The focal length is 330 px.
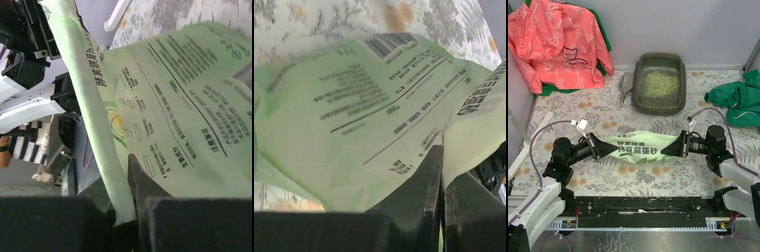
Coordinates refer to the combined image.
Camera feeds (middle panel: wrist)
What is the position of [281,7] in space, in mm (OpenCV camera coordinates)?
(-86, -106, 307)

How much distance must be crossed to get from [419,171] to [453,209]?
33 mm

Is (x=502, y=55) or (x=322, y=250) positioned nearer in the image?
(x=322, y=250)

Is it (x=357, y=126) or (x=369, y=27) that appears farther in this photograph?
(x=369, y=27)

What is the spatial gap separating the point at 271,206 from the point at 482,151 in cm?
19.7

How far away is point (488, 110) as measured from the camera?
0.114 metres

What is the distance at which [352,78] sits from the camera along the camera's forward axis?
27.4cm

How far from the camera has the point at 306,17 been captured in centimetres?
32.5

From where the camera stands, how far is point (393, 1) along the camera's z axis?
44.4cm

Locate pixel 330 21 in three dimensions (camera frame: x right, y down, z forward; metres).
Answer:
(-0.049, -0.108, 0.348)

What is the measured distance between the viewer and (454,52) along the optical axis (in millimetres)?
549

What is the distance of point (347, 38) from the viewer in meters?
0.360

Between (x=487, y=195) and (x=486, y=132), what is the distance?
0.031 meters

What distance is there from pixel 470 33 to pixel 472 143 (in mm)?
571

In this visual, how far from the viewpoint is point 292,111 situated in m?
0.240

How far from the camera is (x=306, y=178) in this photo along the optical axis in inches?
8.34
